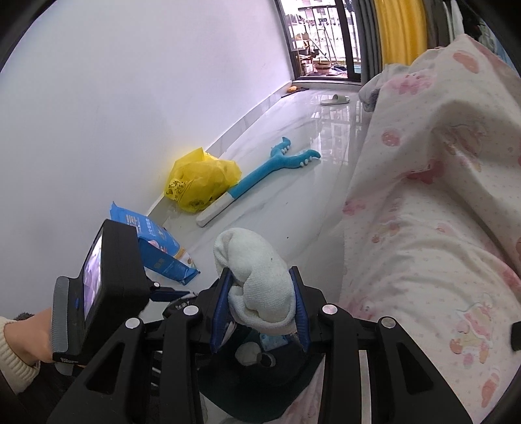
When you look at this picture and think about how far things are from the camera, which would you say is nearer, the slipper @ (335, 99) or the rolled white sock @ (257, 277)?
the rolled white sock
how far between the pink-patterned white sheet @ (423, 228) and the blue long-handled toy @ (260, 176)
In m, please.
0.801 m
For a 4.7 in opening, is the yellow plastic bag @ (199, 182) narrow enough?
no
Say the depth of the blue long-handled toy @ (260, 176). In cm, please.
89.8 cm
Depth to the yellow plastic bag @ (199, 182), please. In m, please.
0.792 m
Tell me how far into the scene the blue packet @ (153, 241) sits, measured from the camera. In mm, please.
530 mm
